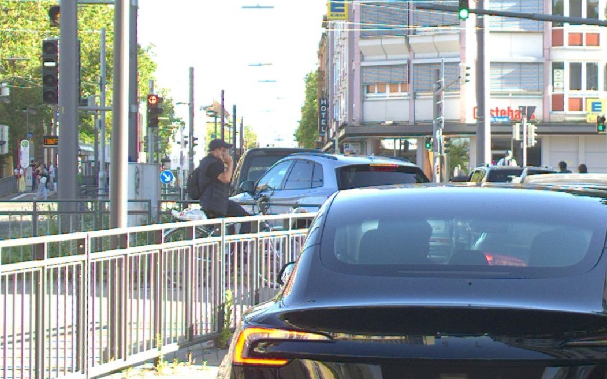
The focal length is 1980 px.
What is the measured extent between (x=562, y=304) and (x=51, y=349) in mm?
4873

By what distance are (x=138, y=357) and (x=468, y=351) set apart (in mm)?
6164

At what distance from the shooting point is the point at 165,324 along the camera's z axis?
42.5 feet

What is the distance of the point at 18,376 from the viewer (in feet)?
34.6

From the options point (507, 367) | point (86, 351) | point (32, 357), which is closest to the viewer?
point (507, 367)

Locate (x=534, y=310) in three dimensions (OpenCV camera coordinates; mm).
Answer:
(775, 404, 6612)

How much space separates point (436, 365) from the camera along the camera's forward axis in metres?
6.60

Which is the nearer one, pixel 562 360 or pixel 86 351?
pixel 562 360

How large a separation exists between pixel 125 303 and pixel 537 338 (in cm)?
602

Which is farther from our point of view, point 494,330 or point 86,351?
point 86,351

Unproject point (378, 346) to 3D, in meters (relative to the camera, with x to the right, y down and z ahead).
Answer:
(0.25, 0.53, 6.74)

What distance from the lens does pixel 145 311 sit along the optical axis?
1261cm

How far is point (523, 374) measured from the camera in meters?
6.57

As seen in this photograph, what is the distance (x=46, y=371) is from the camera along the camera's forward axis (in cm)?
1097

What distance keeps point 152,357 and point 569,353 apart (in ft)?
20.8

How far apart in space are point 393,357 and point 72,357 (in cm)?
500

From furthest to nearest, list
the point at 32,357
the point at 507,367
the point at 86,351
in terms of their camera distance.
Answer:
the point at 86,351 > the point at 32,357 > the point at 507,367

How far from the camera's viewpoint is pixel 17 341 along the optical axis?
10.5m

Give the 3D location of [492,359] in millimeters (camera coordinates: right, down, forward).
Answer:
(631, 563, 6571)

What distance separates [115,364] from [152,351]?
15.6 inches

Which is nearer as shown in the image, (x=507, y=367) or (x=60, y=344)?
(x=507, y=367)

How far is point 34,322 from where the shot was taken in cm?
1072

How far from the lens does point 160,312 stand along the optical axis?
13.0 m
